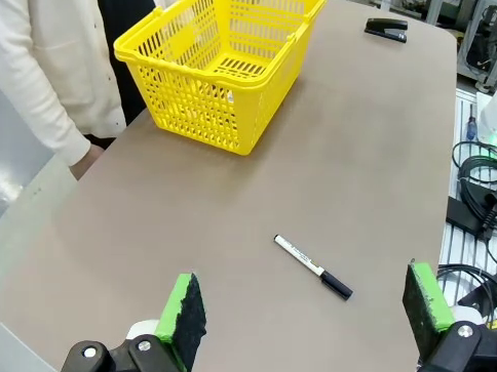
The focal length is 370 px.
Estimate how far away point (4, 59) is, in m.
0.449
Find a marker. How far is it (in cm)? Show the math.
Location: (329, 280)
Edges: (274, 237), (349, 296)
Size in pixels = sqrt((349 - 274)**2 + (296 - 237)**2) = 95 px
True size ~ 13.7 cm
Depth = focal length * true size / size in pixels = 370 * 13.7 / 95 = 53.4 cm
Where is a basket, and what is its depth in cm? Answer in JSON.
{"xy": [215, 59], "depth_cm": 79.9}
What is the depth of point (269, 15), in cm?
73.7
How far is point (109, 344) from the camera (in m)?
0.407
